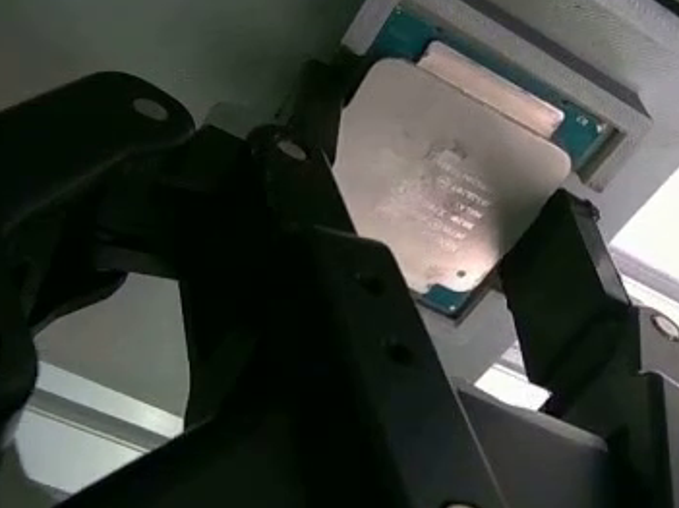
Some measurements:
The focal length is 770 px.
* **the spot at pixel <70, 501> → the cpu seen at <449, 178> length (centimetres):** 9.6
